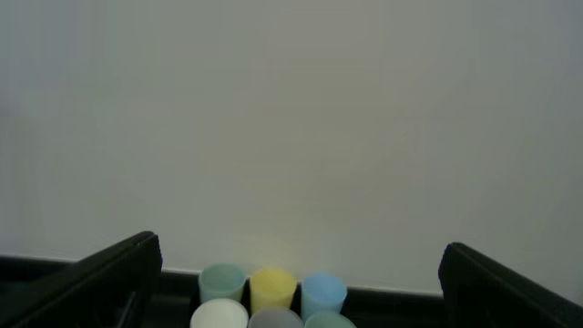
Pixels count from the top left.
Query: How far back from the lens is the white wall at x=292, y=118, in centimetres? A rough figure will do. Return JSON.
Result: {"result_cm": 46}
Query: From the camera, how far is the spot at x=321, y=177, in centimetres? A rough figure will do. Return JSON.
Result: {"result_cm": 48}
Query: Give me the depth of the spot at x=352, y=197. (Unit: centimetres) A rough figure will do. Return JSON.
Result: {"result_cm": 50}
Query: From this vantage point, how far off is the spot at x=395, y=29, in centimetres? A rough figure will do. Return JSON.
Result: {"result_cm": 42}
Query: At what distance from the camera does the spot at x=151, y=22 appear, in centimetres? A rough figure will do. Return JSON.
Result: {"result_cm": 42}
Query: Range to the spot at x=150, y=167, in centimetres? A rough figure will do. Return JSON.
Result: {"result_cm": 48}
